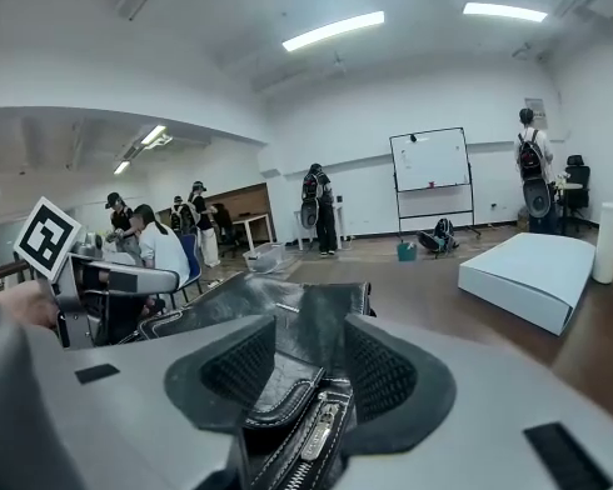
I'd like to know how much farther the surface at (x=250, y=258) is than the surface at (x=437, y=313) from where the camera is. Round it. Use a full sentence. -> Compared with the surface at (x=437, y=313), the surface at (x=250, y=258) is farther from the lens by 2.5 m.
Which is further into the scene, the surface at (x=452, y=106) or the surface at (x=222, y=141)? Use a full sentence. -> Between the surface at (x=452, y=106) and the surface at (x=222, y=141), the one lying at greater depth is the surface at (x=222, y=141).
Guess how far the surface at (x=365, y=208) is from the lens. Round it. Use a full sentence. -> The distance between the lens and the surface at (x=365, y=208) is 3.3 m.
how far away is the surface at (x=262, y=191) from the camera in this shot
Round it. Use a full sentence. -> The depth of the surface at (x=262, y=191) is 3.9 m.
What is the distance between the camera and the surface at (x=462, y=70)? Round it. Use a full sentence. -> Measured from the camera, the surface at (x=462, y=70) is 1.8 m away.
If you measured straight from the surface at (x=222, y=141) to the surface at (x=365, y=208) with a ruler, what would you get? Round it. Use a full sentence. -> The straight-line distance between the surface at (x=222, y=141) and the surface at (x=365, y=208) is 3.6 m.
